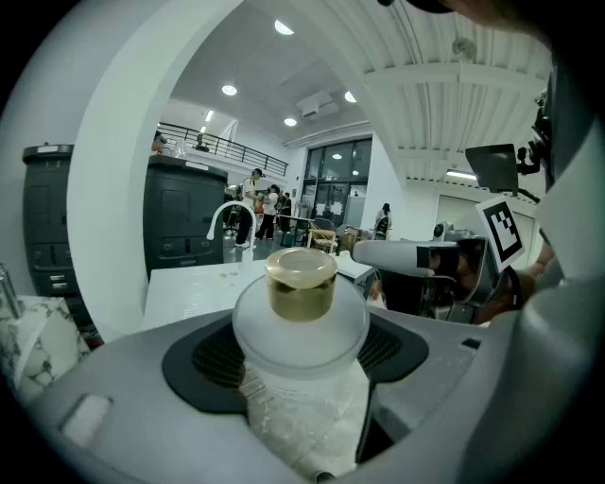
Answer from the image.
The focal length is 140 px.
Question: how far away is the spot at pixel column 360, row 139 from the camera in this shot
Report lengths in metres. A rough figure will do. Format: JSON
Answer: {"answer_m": 4.4}

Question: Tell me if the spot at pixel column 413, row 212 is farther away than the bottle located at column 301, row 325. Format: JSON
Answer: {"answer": true}

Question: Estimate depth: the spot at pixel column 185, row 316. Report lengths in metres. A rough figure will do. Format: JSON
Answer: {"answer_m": 0.3}

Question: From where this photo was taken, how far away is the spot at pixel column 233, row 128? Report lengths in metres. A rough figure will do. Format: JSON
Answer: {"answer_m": 4.3}

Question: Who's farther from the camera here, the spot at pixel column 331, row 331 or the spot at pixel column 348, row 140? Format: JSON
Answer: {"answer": "spot at pixel column 348, row 140"}

